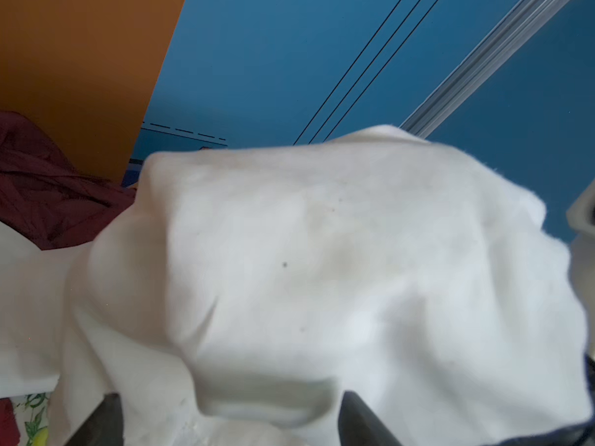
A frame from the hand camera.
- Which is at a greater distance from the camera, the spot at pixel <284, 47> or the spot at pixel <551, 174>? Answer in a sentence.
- Of the two, the spot at pixel <284, 47> and the spot at pixel <551, 174>, the farther is the spot at pixel <551, 174>.
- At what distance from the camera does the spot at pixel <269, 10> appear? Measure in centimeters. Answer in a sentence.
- Relative to the camera, the spot at pixel <269, 10> sits at a depth of 46.1 centimetres.
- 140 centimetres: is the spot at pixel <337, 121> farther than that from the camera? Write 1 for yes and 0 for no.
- 0
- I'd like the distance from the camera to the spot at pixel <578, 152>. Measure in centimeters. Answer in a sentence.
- Relative to the camera, the spot at pixel <578, 152> sits at a depth of 66.4 centimetres.
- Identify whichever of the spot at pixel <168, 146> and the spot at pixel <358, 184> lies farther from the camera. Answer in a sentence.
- Between the spot at pixel <168, 146> and the spot at pixel <358, 184>, the object deeper in the scene is the spot at pixel <168, 146>.
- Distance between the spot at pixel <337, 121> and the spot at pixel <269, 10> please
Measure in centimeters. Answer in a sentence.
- From the spot at pixel <337, 121> to the spot at pixel <269, 10> it is 29.3 centimetres.
